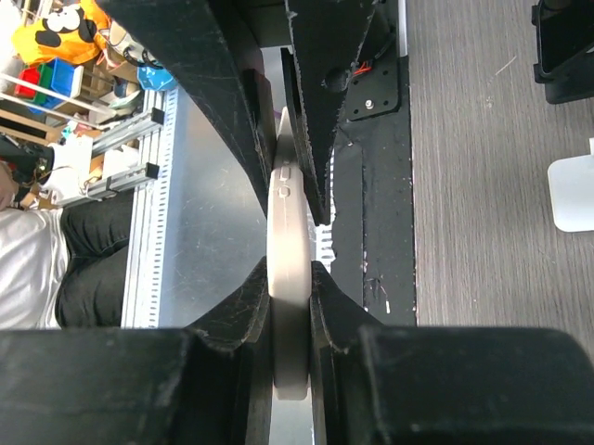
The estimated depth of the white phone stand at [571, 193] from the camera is 31.2 cm.
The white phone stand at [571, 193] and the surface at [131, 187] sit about 74.5 cm from each other.
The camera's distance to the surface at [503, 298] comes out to 33.6 cm.
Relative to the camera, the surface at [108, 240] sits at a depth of 86.9 cm.
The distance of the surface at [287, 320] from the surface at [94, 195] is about 85.6 cm.
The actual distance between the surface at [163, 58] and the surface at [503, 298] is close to 35.2 cm.
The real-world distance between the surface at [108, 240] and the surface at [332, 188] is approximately 65.0 cm.
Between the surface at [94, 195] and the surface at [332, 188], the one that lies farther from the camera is the surface at [94, 195].
